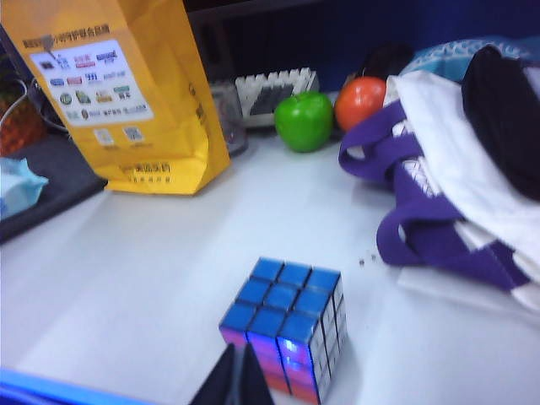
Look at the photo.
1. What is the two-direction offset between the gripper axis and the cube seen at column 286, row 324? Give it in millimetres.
right: 14, down: 89
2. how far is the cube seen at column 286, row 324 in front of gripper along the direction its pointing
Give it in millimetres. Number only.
85
